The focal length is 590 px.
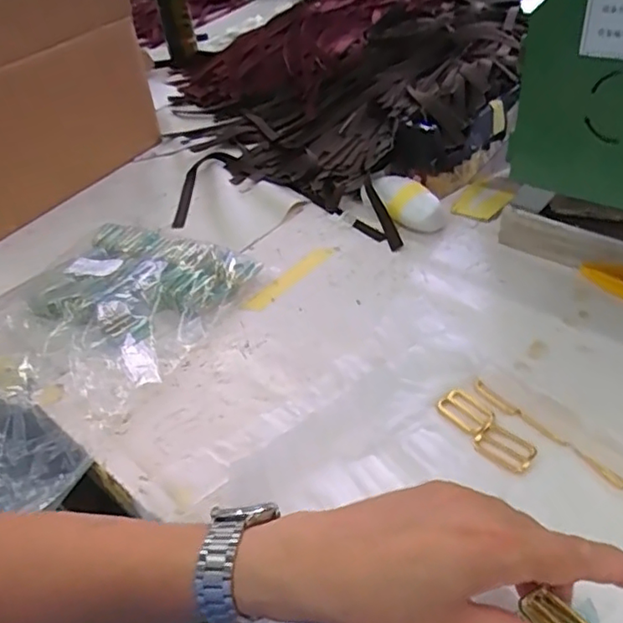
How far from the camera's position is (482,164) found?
2.560 feet

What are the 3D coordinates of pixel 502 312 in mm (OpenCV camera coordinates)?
(192, 1, 597)

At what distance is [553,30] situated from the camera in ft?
1.287

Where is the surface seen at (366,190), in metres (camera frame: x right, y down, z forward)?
(0.071, -0.156, 0.766)

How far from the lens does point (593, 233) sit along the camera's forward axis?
62.1cm

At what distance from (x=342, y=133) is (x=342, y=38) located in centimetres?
30.9

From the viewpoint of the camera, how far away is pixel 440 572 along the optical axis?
0.289 m

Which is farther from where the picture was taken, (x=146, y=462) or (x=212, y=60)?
(x=212, y=60)

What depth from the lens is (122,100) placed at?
1.093m

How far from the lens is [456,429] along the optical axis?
1.626 ft

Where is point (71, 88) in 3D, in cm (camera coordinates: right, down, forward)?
(-37.3, -34.7, 92.4)

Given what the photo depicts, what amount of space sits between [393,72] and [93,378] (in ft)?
2.176

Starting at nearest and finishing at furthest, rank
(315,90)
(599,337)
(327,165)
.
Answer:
(599,337) < (327,165) < (315,90)

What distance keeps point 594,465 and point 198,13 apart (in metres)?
1.419

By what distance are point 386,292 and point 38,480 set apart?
373 mm

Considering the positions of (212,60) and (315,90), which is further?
(212,60)

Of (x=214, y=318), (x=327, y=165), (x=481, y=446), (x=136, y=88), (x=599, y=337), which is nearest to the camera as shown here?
(x=481, y=446)

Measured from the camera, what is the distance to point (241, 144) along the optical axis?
93.1cm

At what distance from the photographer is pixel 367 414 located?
50.4 centimetres

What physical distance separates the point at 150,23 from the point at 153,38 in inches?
1.73

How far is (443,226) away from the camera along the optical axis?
720 mm

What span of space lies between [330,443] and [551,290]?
0.301 metres

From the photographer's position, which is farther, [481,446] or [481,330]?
[481,330]
